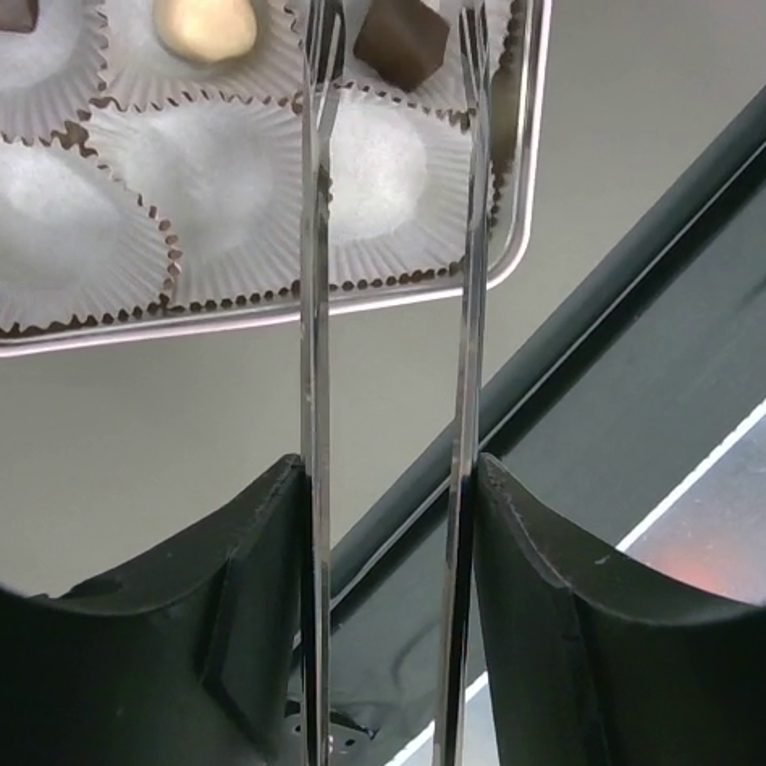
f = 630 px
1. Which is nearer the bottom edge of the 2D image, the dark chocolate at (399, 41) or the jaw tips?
The jaw tips.
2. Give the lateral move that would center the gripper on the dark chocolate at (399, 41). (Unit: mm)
3 mm right.
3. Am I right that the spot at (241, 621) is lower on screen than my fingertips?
Yes.
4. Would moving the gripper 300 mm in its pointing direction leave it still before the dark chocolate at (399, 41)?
No.
